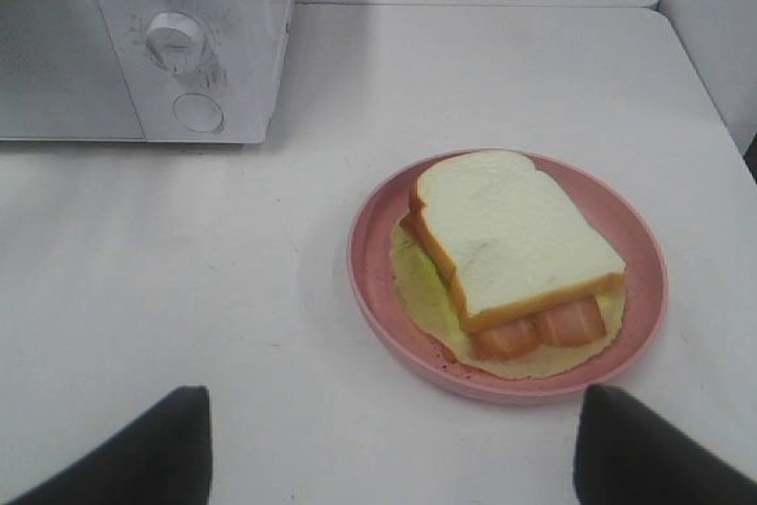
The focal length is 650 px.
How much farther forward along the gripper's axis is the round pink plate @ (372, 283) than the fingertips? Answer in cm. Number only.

30.6

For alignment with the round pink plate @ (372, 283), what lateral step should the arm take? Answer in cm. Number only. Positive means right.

-1.0

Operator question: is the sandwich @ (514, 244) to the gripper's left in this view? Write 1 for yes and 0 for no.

0

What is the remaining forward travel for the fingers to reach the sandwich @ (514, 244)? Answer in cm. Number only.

28.5

